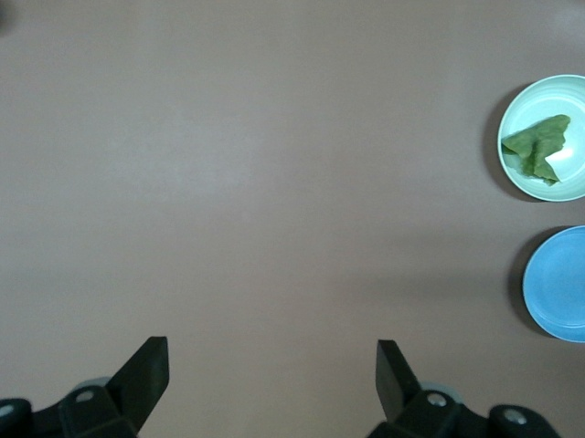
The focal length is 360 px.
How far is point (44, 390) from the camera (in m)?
0.652
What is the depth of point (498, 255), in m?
0.602
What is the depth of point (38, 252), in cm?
63.1
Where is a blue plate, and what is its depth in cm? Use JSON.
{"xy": [553, 286], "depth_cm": 59.6}
